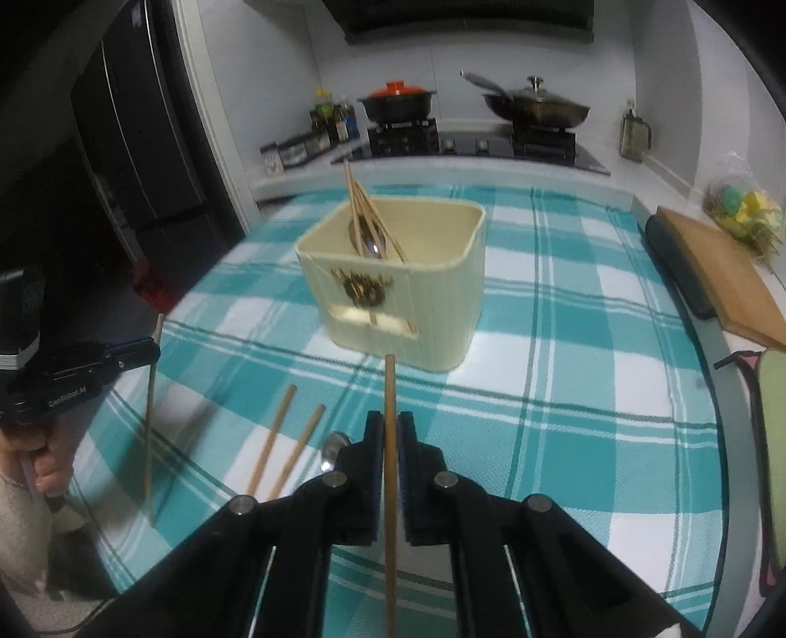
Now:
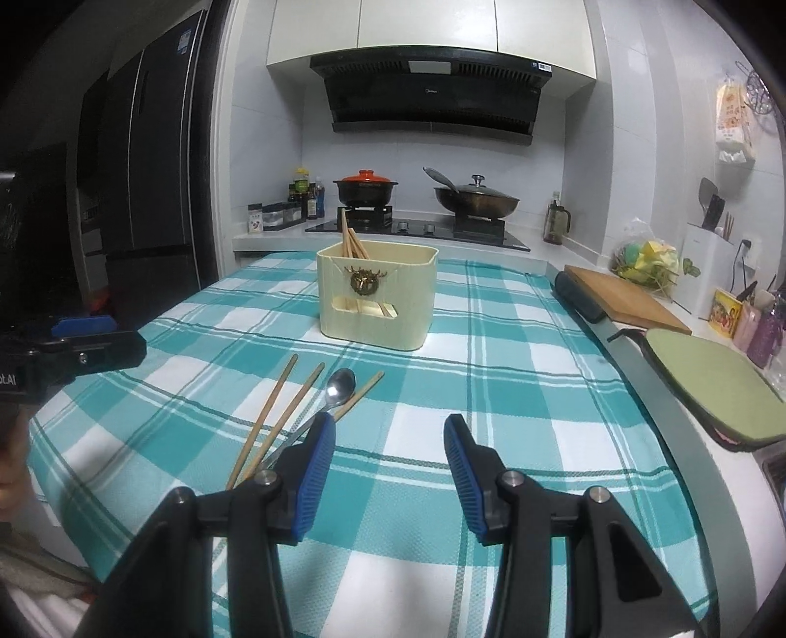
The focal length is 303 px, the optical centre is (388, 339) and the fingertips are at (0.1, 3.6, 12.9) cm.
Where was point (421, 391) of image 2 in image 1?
[448, 458]
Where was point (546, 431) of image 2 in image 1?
[600, 534]
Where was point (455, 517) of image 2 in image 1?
out of view
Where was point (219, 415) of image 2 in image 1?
[212, 481]
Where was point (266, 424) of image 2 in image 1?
[255, 499]
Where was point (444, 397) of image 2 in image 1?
[479, 470]
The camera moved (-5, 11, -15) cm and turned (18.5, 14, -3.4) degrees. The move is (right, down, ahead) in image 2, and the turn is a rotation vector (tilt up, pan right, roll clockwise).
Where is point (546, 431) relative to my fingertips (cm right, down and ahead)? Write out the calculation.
In image 1: (600, 534)
Lens distortion: too large to triangulate
Estimated depth ≈ 28.1 cm
Right of the camera ≈ 17.0 cm
Down from the camera ≈ 9.9 cm
From the fingertips = (right, down, depth) − fingertips = (17.0, 9.9, 28.1) − (0.1, 3.6, 12.9) = (16.9, 6.3, 15.2) cm
Between the fingers? no
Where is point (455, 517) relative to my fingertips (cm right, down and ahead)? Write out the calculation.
In image 1: out of view, so can't triangulate
Estimated depth ≈ 20.3 cm
Right of the camera ≈ 5.2 cm
Down from the camera ≈ 13.9 cm
From the fingertips = (right, down, depth) − fingertips = (5.2, 13.9, 20.3) − (0.1, 3.6, 12.9) = (5.1, 10.3, 7.4) cm
Between the fingers? no
